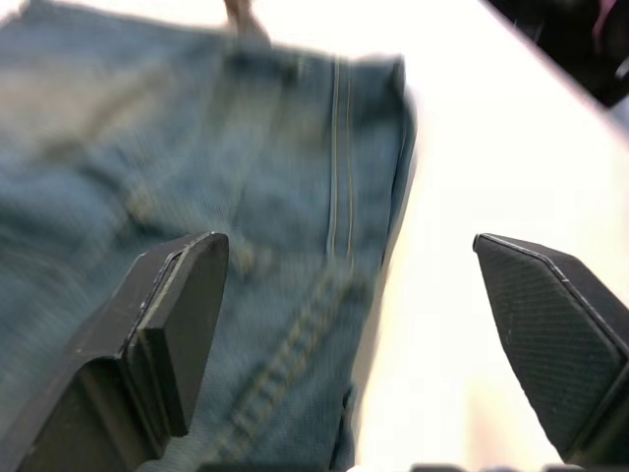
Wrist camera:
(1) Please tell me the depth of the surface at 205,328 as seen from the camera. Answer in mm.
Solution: 81 mm
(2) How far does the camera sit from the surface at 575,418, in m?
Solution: 0.066 m
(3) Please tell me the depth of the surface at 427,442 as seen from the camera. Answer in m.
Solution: 0.152 m
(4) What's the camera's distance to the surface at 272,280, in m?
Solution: 0.175 m
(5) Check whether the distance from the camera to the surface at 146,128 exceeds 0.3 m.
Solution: no
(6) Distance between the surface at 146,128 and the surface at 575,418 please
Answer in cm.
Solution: 23.3 cm
